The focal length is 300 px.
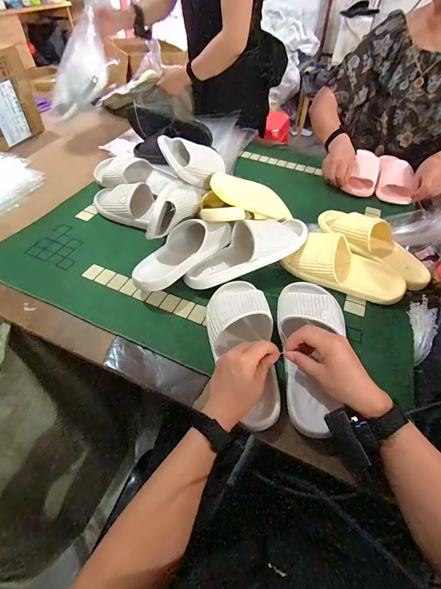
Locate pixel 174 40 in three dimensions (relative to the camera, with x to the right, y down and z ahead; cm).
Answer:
(-28.7, -157.6, 185.9)

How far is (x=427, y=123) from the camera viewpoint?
0.91 meters

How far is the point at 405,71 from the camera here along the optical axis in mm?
882

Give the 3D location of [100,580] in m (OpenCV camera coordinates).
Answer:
(-0.113, 0.270, 0.273)

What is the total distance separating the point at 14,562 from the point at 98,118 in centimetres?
130.8

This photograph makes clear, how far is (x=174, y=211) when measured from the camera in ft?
1.89

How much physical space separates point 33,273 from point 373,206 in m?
0.86

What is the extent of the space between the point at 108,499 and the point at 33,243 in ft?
1.93

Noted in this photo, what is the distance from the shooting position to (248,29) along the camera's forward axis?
0.84m

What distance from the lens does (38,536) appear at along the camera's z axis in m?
0.48

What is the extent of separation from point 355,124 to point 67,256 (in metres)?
1.01

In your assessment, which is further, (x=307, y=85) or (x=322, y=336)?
(x=307, y=85)

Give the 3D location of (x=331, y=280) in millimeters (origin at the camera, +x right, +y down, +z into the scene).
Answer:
(222, -27, 593)

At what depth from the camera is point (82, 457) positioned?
0.62 m

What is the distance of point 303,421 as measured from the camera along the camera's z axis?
1.354 feet

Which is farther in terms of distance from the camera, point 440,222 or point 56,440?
point 440,222

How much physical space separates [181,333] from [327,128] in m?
0.77

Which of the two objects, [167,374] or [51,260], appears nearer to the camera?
[167,374]

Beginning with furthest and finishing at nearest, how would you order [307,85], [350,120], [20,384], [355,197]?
[307,85]
[350,120]
[355,197]
[20,384]

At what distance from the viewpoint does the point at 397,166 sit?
33.35 inches

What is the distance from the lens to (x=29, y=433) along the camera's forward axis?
1.771 feet

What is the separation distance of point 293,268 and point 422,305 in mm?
241

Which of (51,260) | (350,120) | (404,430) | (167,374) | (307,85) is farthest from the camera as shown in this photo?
(307,85)
